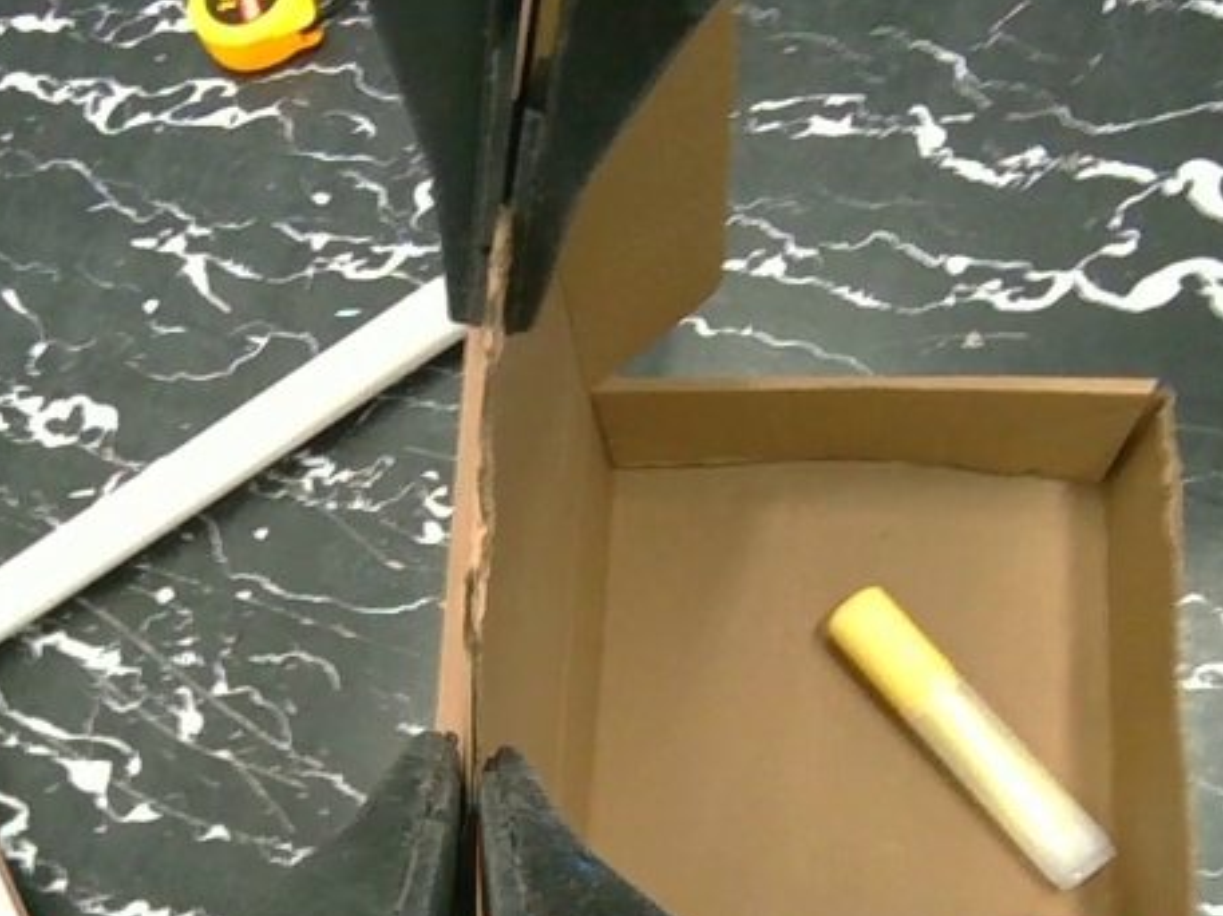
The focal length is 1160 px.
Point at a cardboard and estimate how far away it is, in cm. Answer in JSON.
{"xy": [683, 504], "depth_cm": 44.0}
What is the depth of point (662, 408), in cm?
40.6
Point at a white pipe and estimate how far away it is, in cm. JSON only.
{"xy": [408, 336], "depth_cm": 46.3}
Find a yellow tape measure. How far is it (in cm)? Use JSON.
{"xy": [274, 20], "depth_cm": 51.8}
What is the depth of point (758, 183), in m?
0.469
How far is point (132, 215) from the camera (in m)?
0.536
